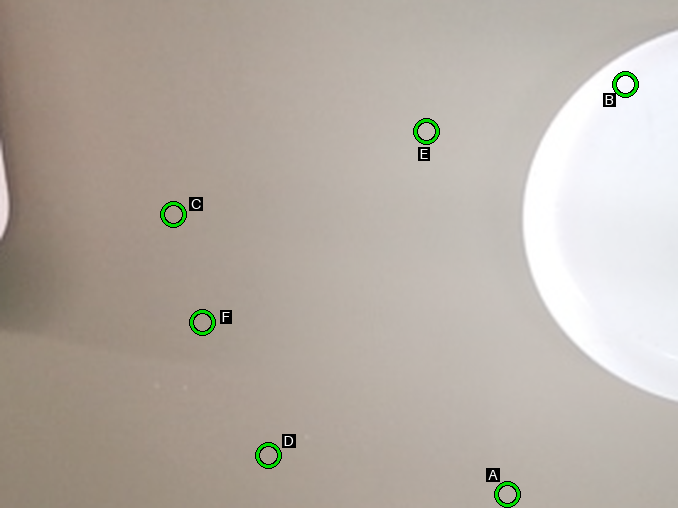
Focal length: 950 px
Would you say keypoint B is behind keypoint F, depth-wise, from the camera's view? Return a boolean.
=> false
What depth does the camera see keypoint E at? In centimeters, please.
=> 47.6 centimeters
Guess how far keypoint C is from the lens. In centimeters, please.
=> 54.6 centimeters
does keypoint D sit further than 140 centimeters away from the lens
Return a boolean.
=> false
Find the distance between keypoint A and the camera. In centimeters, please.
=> 54.2 centimeters
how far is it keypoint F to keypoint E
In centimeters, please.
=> 18.6 centimeters
